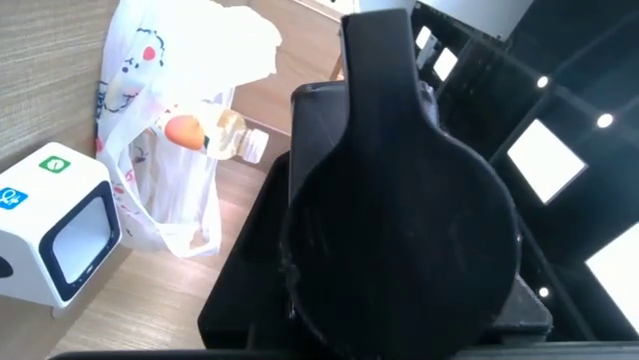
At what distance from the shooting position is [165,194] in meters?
0.512

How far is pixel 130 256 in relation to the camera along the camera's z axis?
0.556 m

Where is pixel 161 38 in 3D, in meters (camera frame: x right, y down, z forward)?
(-0.163, -0.145, 0.334)

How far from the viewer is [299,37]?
2.592 ft

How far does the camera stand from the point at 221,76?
0.349 metres

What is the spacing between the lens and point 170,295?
53.5cm

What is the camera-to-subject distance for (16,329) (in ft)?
1.146

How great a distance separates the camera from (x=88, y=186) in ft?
0.852

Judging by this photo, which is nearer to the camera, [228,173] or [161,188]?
[161,188]

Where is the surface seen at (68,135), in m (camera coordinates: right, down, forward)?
(-0.221, -0.038, 0.284)

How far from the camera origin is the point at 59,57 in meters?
0.235

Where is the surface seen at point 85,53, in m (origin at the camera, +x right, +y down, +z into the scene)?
(-0.187, -0.100, 0.258)

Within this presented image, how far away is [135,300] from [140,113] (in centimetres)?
32.6

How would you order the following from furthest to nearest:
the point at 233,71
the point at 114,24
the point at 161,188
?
the point at 161,188, the point at 233,71, the point at 114,24

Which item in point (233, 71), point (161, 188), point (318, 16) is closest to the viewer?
point (233, 71)

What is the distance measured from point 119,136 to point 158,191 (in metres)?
0.216

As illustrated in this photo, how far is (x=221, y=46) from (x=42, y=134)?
18.1cm

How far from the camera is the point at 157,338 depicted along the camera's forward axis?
1.564ft

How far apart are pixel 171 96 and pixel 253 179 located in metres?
0.523

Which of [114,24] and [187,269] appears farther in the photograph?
[187,269]

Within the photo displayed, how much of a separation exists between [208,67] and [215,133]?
73 mm

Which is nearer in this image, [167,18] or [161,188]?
[167,18]

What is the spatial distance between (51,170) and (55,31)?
0.102 metres
